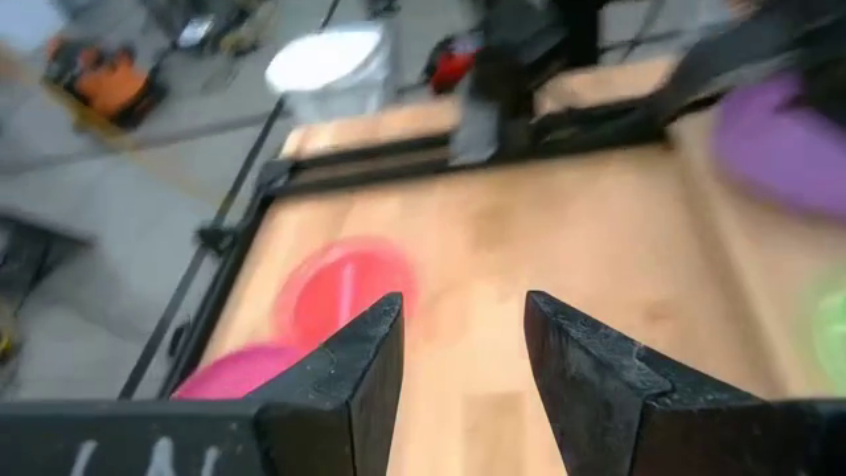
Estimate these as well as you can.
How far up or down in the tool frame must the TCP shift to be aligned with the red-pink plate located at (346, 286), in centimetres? 15.4 cm down
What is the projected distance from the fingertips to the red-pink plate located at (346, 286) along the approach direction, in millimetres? ~336 mm
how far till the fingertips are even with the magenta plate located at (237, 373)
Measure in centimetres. ~25.9 cm
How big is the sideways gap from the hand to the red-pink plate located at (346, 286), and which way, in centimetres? 10.0 cm to the left
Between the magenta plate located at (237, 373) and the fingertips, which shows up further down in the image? the magenta plate located at (237, 373)
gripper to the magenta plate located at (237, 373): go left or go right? left
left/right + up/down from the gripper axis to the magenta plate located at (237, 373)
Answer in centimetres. 20.1 cm to the left, 21.4 cm down
